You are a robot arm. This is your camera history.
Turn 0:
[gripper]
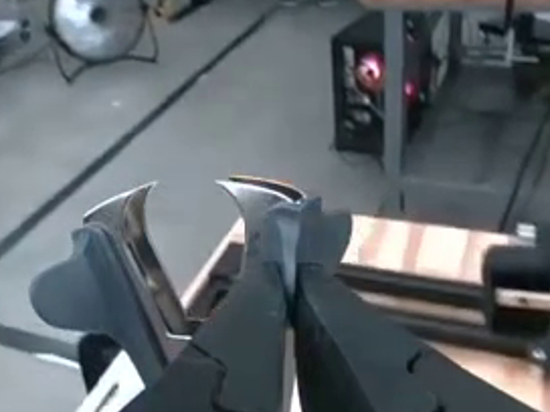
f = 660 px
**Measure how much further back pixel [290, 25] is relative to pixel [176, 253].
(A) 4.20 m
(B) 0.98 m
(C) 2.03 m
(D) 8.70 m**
(C) 2.03 m

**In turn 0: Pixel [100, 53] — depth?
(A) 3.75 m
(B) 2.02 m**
(A) 3.75 m

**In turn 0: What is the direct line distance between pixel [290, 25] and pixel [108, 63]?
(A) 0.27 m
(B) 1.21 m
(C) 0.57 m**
(B) 1.21 m

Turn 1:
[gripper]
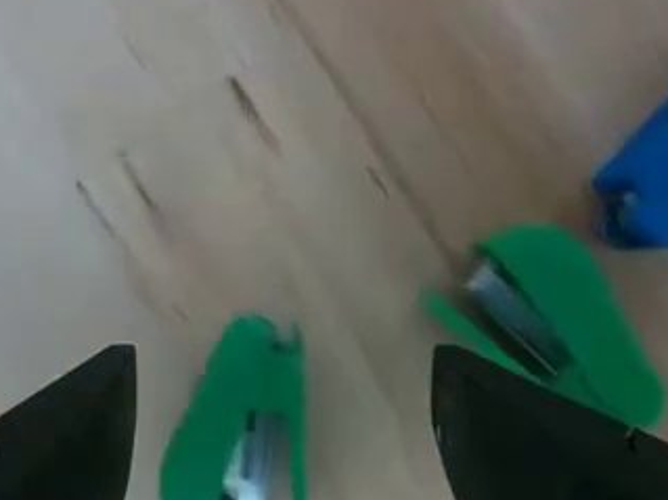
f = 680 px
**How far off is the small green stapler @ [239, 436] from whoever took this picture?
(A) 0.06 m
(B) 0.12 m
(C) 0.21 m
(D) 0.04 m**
(B) 0.12 m

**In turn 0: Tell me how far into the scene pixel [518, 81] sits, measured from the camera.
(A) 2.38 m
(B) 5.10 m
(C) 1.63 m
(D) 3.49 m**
(A) 2.38 m

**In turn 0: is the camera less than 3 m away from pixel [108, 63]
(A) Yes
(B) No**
(B) No

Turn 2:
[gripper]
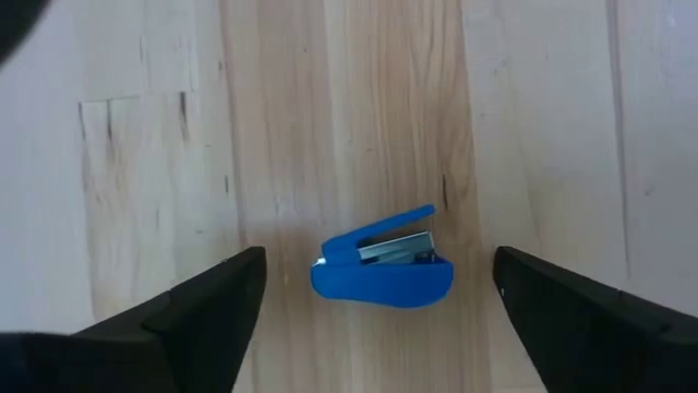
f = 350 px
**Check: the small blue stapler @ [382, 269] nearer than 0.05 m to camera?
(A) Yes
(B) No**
(B) No

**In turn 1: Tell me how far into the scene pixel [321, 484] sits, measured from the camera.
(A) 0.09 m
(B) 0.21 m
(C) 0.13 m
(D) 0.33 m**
(C) 0.13 m

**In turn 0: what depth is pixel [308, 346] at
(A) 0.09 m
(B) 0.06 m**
(A) 0.09 m

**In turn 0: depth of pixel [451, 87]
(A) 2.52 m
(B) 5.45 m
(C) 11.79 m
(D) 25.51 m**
(A) 2.52 m

